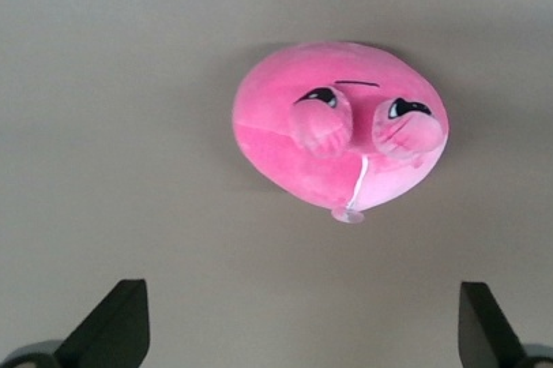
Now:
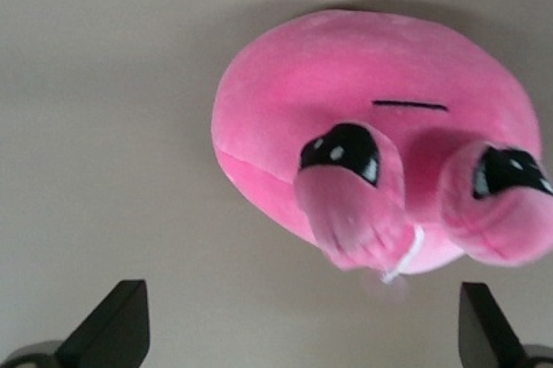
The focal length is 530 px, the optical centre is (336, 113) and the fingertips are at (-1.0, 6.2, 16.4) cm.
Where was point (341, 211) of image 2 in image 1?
[315, 120]
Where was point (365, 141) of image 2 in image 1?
[329, 91]
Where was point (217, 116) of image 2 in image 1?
[237, 103]
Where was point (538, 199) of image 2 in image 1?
[423, 116]
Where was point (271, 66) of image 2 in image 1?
[274, 68]
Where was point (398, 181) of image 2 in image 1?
[348, 115]
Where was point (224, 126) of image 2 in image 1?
[242, 107]
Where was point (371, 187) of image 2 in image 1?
[331, 109]
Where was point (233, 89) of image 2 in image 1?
[249, 85]
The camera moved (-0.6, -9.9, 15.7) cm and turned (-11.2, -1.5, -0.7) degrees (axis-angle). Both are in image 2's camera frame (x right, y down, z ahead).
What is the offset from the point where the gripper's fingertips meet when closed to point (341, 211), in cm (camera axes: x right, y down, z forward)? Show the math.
Same point in image 1: (315, 120)
Lens distortion: small
With the camera's turn undone = (315, 120) rotated by (11.2, 1.5, 0.7) degrees = (329, 15)
Shift in y = 15 - 211 = -196 px
Pixels from centre = 15 - 113 = -98 px
Depth = (focal length * move down - pixels from centre * move ahead) / shift = (530 * (-9.9) - (-98) * 15.7) / (-196) = (-5247 - (-1538.6)) / (-196) = -3708.4 / (-196) = 18.9 cm
Right of the camera = (x - centre x) * depth / focal length = (341 - 336) * 18.9 / 530 = 0.2 cm
Down from the camera = (y - centre y) * depth / focal length = (211 - 113) * 18.9 / 530 = 3.5 cm
From the fingertips = (right, down, depth) - fingertips = (0.2, 3.5, 18.9) - (-1.0, 6.2, 16.4) = (1.2, -2.7, 2.5) cm
If I closed now, would that point be between the fingertips? no
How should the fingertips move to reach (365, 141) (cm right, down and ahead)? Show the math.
Same point in image 1: (329, 91)
Lens distortion: small
With the camera's turn undone = (329, 91) rotated by (11.2, 1.5, 0.7) degrees = (344, -15)
Shift in y = -15 - 141 = -156 px
Pixels from centre = -15 - 113 = -128 px
Depth = (focal length * move down - pixels from centre * move ahead) / shift = (530 * (-9.9) - (-128) * 15.7) / (-156) = (-5247 - (-2009.6)) / (-156) = -3237.4 / (-156) = 20.8 cm
Right of the camera = (x - centre x) * depth / focal length = (365 - 336) * 20.8 / 530 = 1.1 cm
Down from the camera = (y - centre y) * depth / focal length = (141 - 113) * 20.8 / 530 = 1.1 cm
From the fingertips = (right, down, depth) - fingertips = (1.1, 1.1, 20.8) - (-1.0, 6.2, 16.4) = (2.1, -5.1, 4.4) cm
If I closed now, would that point be between the fingertips? no
